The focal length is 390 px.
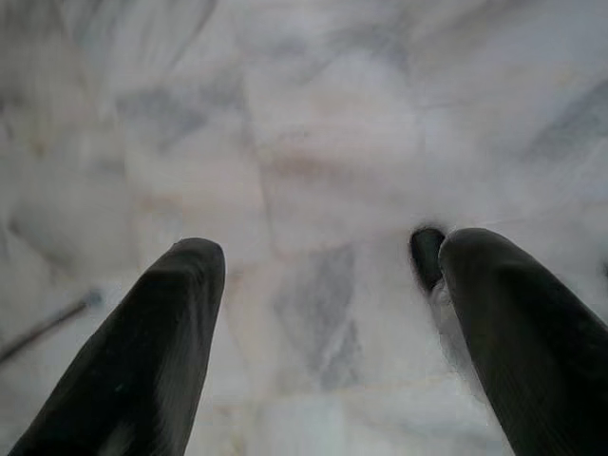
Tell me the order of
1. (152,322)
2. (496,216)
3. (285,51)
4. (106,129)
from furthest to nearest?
1. (106,129)
2. (285,51)
3. (496,216)
4. (152,322)

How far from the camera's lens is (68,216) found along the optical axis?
32.87 inches

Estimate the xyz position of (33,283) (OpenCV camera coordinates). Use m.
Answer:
(-0.616, 0.121, 0.853)

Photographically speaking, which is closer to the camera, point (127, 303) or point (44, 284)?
point (127, 303)

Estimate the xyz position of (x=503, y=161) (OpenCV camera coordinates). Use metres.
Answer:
(0.295, -0.102, 0.584)

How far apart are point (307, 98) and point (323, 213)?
19.4cm

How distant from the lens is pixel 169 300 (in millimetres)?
68

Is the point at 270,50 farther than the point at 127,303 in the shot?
Yes

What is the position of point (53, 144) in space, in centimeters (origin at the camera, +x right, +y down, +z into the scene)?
(-56.1, -18.5, 83.6)

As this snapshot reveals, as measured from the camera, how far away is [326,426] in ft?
2.167

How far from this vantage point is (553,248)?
1.895ft

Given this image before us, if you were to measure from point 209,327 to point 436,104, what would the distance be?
596 mm

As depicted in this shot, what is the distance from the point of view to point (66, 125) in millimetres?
827

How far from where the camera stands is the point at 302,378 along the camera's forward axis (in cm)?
66.7

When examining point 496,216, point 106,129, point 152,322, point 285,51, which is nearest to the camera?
point 152,322

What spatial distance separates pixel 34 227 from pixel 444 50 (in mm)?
905

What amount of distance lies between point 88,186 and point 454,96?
74.4cm

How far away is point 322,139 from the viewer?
64.0 cm

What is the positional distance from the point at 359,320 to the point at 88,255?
1.961 ft

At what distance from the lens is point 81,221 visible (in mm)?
828

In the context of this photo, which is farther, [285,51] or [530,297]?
[285,51]

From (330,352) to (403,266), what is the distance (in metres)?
0.192

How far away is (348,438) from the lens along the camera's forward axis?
0.655m
